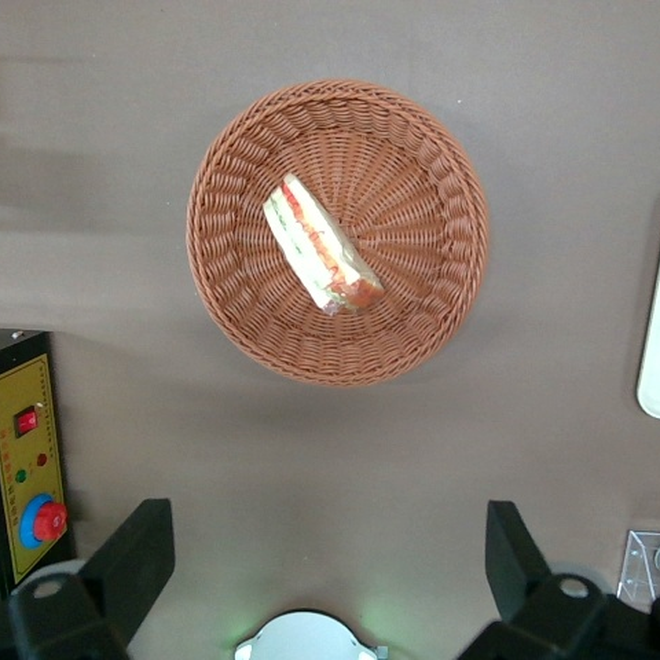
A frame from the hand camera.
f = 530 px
the wicker near (374, 157) L/R of the fingertips ... Right.
Image vertical correction to aim the fingers at the wicker near (374, 157) ... Up.
forward gripper travel left to the wicker near (374, 157) ... 15.9 inches.
